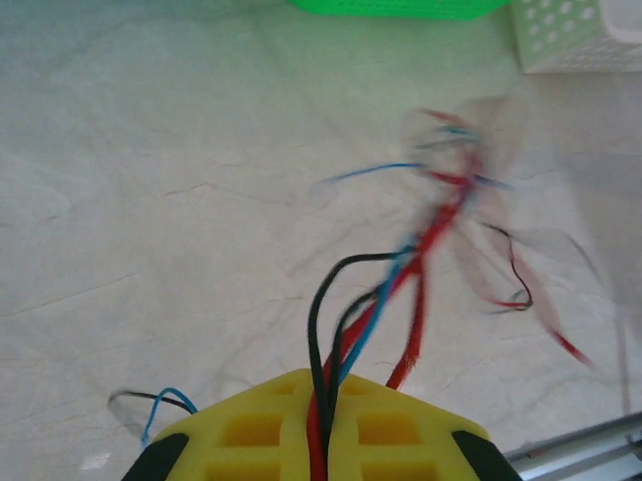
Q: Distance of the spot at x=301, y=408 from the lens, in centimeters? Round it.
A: 7cm
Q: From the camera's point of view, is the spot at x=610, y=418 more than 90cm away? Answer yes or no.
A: no
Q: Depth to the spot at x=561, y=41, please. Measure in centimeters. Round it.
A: 32cm
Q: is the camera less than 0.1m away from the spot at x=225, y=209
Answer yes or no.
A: no
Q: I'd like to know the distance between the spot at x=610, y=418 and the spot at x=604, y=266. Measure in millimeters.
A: 144mm
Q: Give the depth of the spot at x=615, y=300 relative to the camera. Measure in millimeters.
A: 383mm
